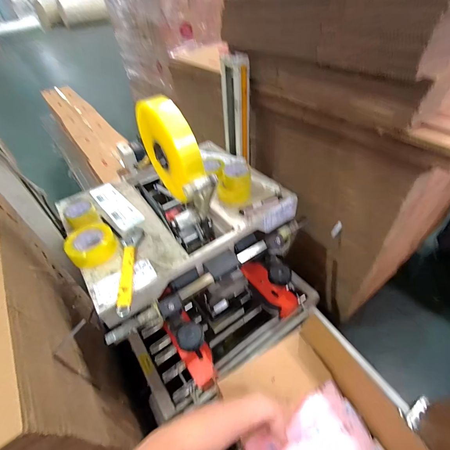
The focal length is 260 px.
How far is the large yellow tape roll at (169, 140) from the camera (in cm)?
66.5
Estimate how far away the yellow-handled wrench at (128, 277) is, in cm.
72.0
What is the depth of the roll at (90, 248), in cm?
75.5
